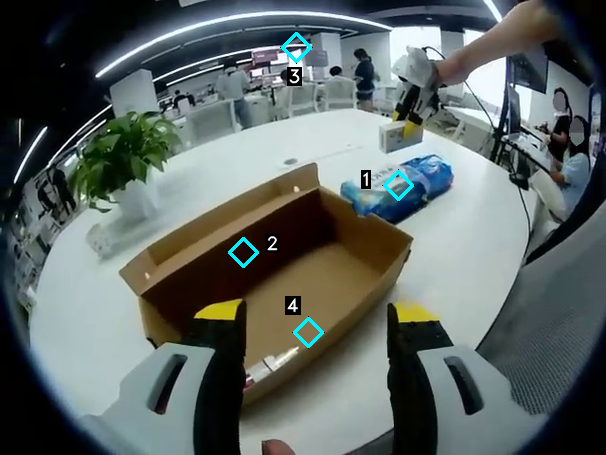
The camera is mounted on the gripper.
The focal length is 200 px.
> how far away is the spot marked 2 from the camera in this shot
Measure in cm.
24.7
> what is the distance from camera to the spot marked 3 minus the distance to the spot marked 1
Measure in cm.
415.4
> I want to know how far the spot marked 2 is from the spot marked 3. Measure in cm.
681.2
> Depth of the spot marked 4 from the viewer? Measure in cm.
21.4
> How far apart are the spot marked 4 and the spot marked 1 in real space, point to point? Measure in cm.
26.8
